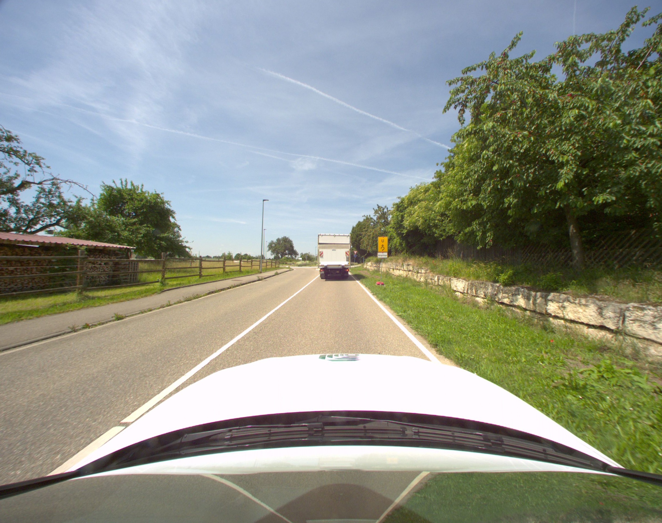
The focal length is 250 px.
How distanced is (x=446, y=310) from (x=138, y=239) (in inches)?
950

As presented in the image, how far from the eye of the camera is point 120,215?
23.4 m

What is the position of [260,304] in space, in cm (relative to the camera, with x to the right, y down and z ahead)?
(-269, 159, 891)

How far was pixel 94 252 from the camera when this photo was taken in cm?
1321

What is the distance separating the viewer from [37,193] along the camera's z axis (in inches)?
584

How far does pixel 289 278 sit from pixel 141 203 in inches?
567

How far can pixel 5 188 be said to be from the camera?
14.0 meters

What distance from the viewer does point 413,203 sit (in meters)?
17.6

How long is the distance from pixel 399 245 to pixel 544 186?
1973 cm

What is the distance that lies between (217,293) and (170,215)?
637 inches

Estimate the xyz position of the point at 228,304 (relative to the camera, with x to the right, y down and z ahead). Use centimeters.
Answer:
(-386, 158, 895)

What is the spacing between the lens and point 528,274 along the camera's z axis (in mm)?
7332

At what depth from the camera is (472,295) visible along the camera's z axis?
29.2 feet

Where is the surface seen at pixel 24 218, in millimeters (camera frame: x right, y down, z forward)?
(-17861, -2334, 14233)

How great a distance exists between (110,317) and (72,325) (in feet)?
2.66

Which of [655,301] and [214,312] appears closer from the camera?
[655,301]

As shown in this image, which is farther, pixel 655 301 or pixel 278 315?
pixel 278 315

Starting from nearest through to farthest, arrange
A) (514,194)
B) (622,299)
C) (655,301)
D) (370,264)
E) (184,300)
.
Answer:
(655,301) < (622,299) < (514,194) < (184,300) < (370,264)

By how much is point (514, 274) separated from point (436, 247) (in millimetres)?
10682

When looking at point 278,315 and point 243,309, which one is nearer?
point 278,315

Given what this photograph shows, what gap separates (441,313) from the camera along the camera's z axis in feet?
24.2

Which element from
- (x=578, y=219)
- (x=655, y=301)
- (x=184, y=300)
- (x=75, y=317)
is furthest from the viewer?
(x=184, y=300)

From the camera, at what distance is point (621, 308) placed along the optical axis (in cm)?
426
